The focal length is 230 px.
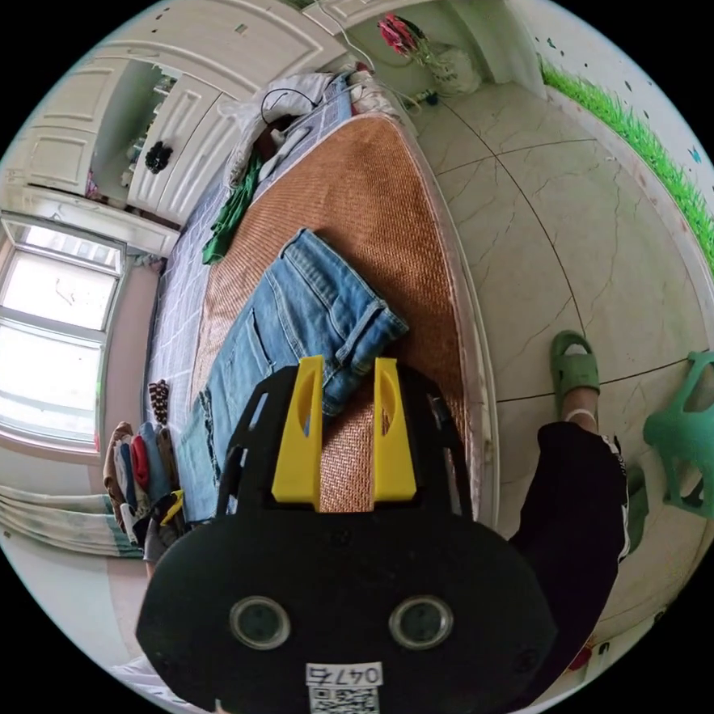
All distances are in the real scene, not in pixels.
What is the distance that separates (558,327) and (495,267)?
28.8 centimetres

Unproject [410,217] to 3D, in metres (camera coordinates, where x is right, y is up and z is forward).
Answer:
(0.061, 0.160, 0.228)

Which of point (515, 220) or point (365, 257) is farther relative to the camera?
point (515, 220)

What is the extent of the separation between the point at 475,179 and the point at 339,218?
0.861m

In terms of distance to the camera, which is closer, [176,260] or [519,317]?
[519,317]

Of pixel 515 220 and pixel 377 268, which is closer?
pixel 377 268

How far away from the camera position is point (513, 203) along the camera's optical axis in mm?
619

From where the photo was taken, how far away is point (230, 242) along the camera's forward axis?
58.0 centimetres

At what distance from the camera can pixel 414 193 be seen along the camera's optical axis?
23.1 cm

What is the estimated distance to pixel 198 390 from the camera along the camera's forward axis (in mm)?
562

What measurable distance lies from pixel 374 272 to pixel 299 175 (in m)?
0.410

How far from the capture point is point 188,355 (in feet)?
2.256

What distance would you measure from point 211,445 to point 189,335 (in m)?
0.512

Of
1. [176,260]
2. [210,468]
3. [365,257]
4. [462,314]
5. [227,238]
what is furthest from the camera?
[176,260]

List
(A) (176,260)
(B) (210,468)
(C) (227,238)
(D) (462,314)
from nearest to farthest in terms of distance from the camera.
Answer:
(D) (462,314) → (B) (210,468) → (C) (227,238) → (A) (176,260)

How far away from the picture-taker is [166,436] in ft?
2.465

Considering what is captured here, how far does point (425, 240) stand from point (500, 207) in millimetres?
782

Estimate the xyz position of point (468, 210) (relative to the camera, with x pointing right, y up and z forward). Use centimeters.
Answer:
(43.6, 57.4, 71.9)

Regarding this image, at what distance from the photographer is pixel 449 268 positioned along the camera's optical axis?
0.647ft

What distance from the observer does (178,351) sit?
0.822m

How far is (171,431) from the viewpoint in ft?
2.467

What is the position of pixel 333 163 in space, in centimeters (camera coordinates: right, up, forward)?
(-4.6, 37.4, 34.6)

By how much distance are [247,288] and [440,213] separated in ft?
1.335
